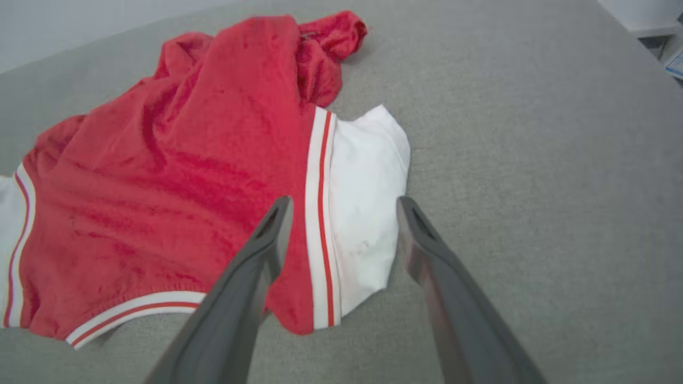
### In this picture, how far from the camera is point column 545, row 20? Tell me briefly.
26.1cm.

### Is point column 186, row 149 in excess of 40cm from the lens?
No

### Measure how much further back point column 156, row 88 is relative to point column 181, row 295. Tell me briefly.
Depth difference is 4.3cm.

### What depth does the camera see point column 341, row 310 at? Tell me briefly.
I'd say 17.2cm.

### how far is it point column 186, row 149 to point column 156, row 88
Tell me briefly.
Around 7.3cm.

### What's the range from the camera to point column 96, row 354? Tell me briefly.
Roughly 19.0cm.

### Can you tell how far point column 513, row 179 is from the camera? Tell me briefly.
I'd estimate 18.7cm.

### How much distance lies between point column 545, row 20 and point column 513, row 179, point to point? Tell me briefly.
Close to 20.6cm.

